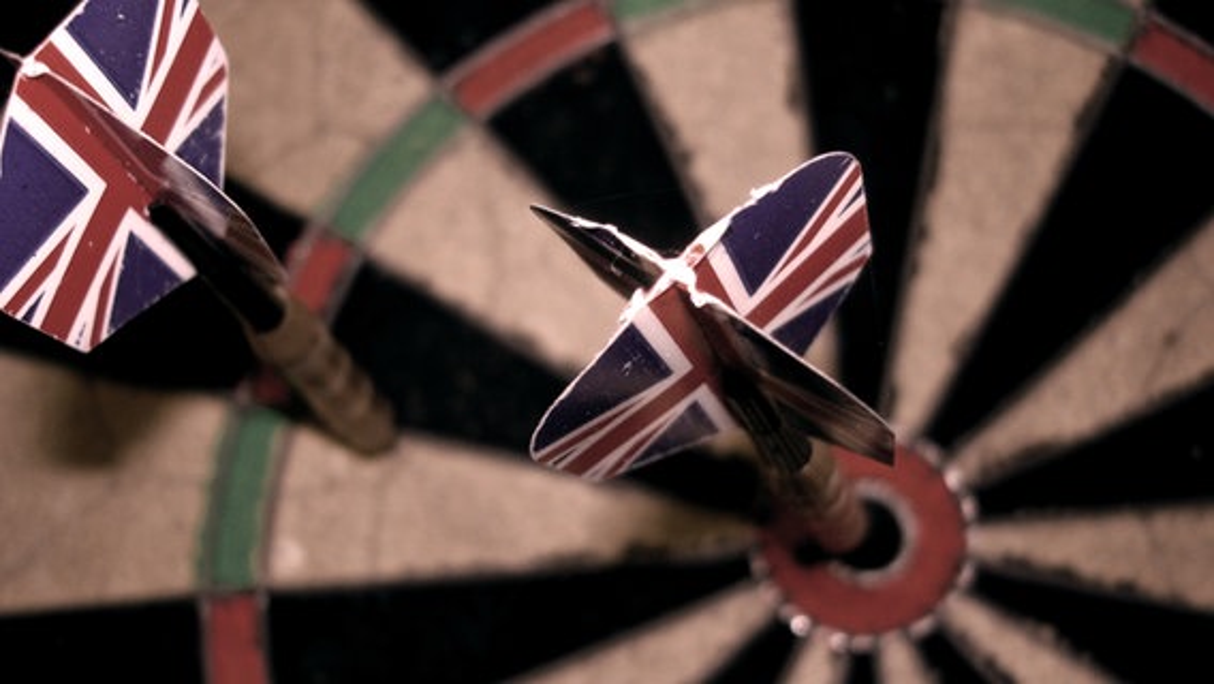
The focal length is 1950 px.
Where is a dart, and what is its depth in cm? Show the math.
Pixel: (727, 345)
Endpoints: (608, 477), (855, 161)
Size in the image = sqrt((855 - 608)^2 + (477 - 161)^2) = 401 px
Physical size ≈ 4.3 cm
Depth = focal length * physical size / size in the image = 1950 * 4.3 / 401 = 20.9 cm
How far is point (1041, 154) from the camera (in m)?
0.287
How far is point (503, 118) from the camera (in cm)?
30.0
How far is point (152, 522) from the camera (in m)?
0.285
